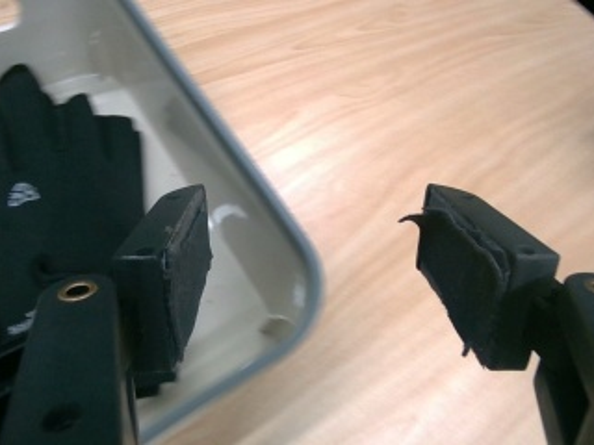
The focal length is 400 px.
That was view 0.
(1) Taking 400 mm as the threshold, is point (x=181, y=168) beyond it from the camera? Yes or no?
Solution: no
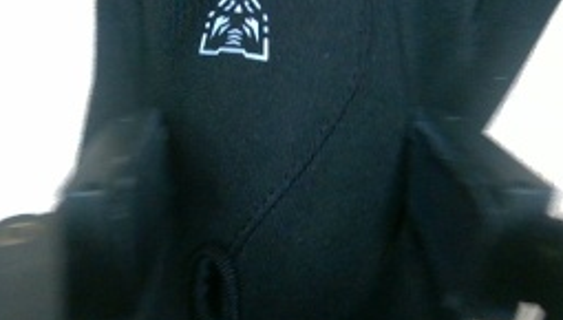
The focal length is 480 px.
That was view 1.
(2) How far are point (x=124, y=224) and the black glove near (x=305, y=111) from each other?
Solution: I'd say 41 mm.
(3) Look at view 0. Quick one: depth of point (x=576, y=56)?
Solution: Close to 458 mm.
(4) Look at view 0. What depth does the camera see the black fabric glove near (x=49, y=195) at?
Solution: About 229 mm from the camera.
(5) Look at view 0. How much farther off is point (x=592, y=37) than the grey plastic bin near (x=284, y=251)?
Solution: About 292 mm further away.
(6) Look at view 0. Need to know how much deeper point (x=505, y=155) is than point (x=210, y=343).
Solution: That's about 126 mm.
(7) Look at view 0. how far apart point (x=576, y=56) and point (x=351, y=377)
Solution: Just about 451 mm.
